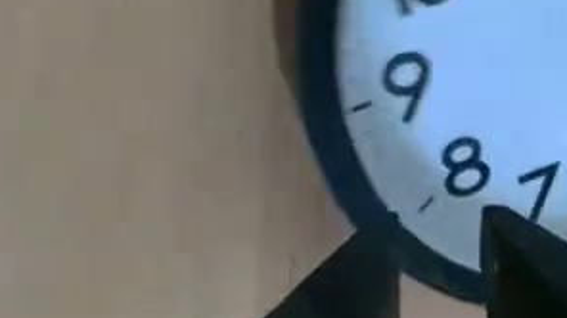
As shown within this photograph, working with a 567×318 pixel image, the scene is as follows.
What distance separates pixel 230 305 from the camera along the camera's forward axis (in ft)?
0.76

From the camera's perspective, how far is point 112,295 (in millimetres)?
229

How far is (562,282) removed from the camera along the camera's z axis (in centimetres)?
7.2

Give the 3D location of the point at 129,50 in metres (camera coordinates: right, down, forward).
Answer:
(-0.054, -0.039, 0.235)

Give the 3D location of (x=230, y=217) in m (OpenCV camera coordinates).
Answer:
(-0.018, 0.021, 0.235)

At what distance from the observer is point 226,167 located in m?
0.24

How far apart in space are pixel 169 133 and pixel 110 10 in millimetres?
49

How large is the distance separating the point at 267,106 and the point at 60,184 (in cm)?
7.6

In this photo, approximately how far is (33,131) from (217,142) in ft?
0.20

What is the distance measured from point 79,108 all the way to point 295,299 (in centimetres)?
17.8

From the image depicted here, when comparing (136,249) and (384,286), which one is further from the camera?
(136,249)

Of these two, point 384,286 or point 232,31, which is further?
point 232,31

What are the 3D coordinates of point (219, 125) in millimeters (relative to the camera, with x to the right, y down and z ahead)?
(-23, -13, 236)

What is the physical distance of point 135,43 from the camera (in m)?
0.23

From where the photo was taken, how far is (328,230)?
238 millimetres

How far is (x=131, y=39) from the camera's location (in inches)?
9.25

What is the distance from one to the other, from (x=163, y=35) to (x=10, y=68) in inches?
2.05

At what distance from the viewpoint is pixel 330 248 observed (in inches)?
9.35

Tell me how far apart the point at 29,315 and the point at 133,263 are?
0.119 ft

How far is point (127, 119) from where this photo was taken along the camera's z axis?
0.23 meters
